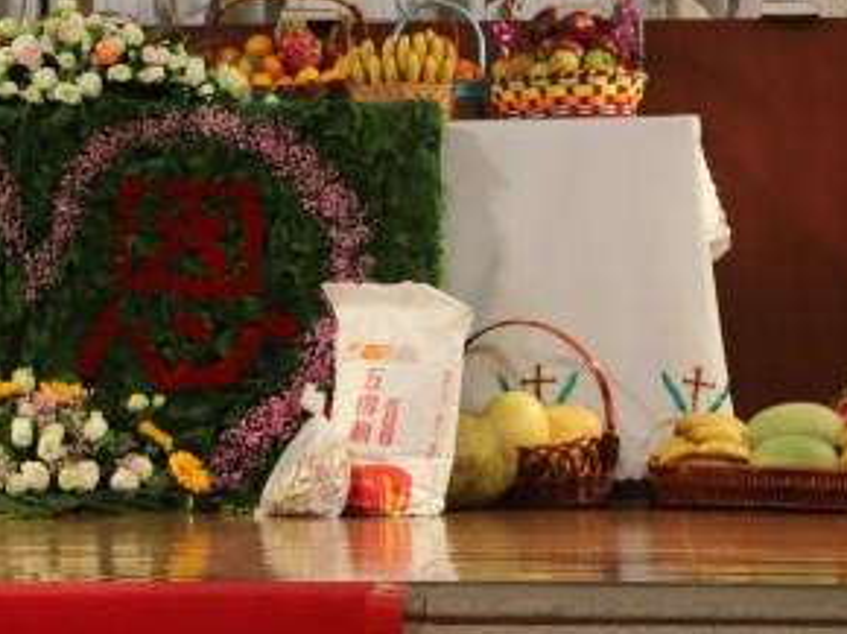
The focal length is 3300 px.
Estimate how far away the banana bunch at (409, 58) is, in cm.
710.2
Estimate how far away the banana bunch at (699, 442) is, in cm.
671.1
